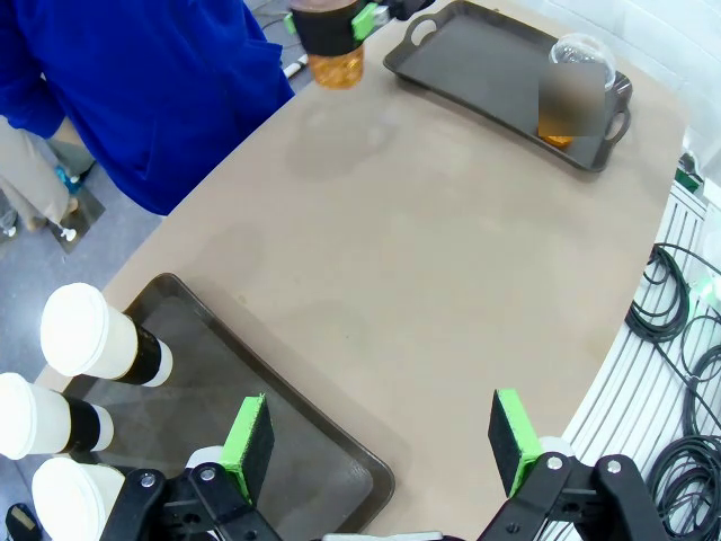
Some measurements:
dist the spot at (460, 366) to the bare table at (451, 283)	101 mm
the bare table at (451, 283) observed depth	484 mm
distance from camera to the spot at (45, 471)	265 mm
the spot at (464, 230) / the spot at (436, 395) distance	210 mm
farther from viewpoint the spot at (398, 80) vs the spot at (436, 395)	the spot at (398, 80)
